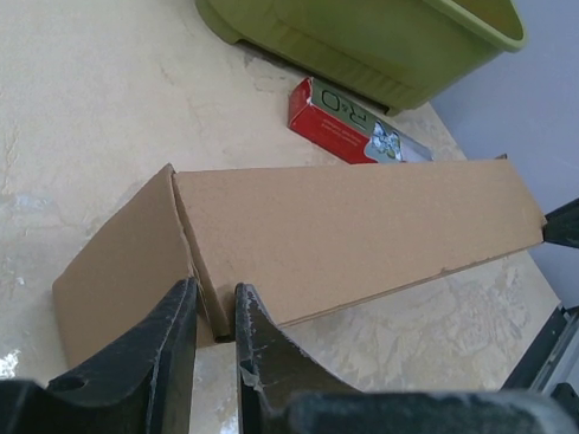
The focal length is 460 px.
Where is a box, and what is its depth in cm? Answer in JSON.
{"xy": [326, 239], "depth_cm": 18.2}
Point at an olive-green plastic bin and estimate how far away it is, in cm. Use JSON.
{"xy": [390, 30], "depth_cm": 47.9}
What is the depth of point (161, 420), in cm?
7.6
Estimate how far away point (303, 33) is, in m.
0.489
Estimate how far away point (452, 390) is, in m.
0.449
